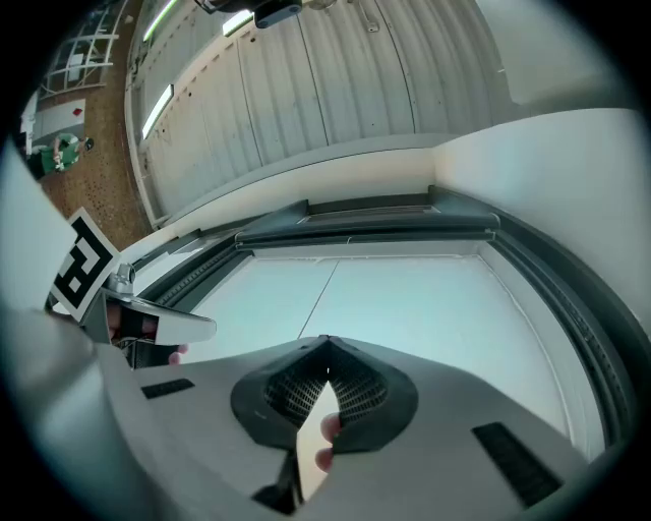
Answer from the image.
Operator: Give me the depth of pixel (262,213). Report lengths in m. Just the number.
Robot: 1.302
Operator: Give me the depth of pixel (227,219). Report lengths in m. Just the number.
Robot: 1.474
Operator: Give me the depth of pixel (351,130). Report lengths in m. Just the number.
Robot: 1.018
